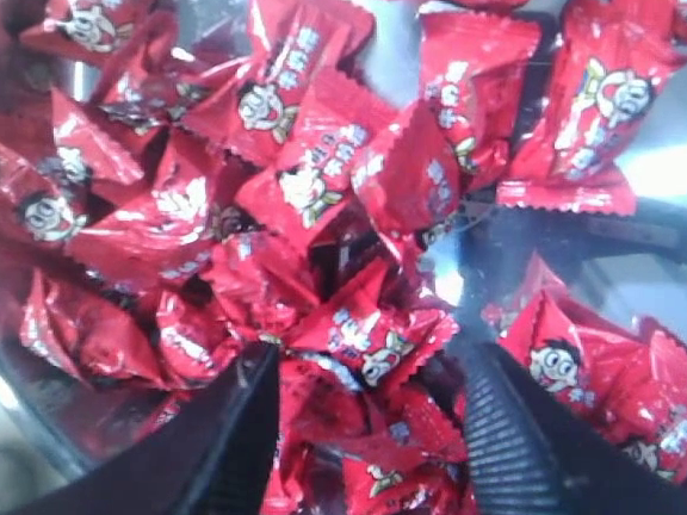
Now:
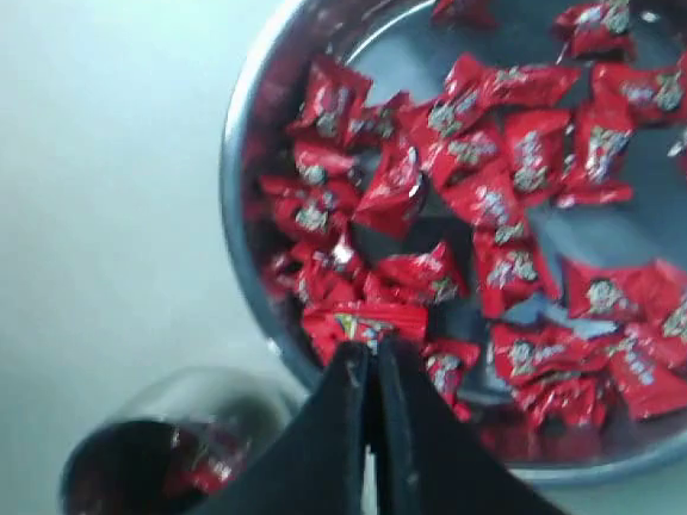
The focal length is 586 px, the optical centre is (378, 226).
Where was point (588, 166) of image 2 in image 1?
[560, 144]
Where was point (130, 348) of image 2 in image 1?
out of view
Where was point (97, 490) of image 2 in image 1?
out of view
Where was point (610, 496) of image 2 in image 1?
out of view
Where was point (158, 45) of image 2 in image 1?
out of view
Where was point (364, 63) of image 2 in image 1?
out of view
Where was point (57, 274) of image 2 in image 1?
out of view
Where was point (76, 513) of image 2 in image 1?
out of view
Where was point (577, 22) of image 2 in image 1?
out of view
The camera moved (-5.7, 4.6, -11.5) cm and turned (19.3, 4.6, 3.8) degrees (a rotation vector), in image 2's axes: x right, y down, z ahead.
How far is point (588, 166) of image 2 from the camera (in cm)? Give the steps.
In image 1: (560, 144)
Lens distortion: small
With the camera's turn undone = (560, 144) rotated by (-19.3, -4.6, -3.8) degrees = (511, 333)
Parallax in y = 333 - 166 = 167 px
Pixels from centre = 333 - 226 = 107 px
Depth = (focal length · move down - pixels from centre · move ahead) / parallax = (586 · 4.6 - 107 · (-11.5)) / 167 = (2695.6 - (-1230.5)) / 167 = 3926.1 / 167 = 23.5 cm
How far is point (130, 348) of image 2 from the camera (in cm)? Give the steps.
In image 1: out of view, so can't triangulate
Estimated depth ≈ 27.8 cm
